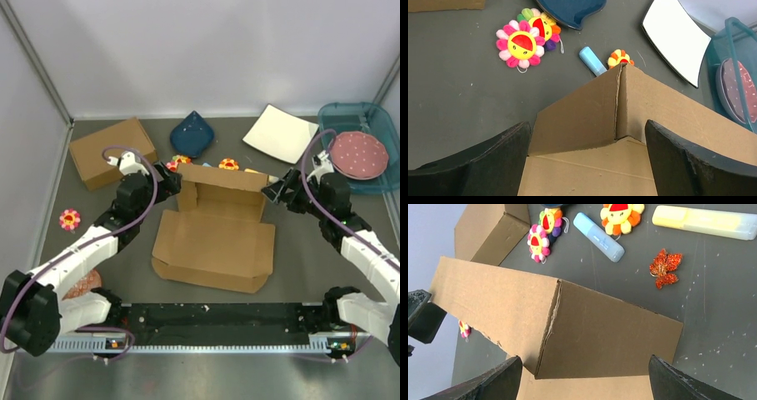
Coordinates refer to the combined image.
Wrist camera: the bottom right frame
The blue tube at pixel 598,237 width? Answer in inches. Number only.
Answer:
0.9
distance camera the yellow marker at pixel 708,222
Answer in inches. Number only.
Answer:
9.7
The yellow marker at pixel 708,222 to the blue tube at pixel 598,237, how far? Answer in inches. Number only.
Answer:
6.0
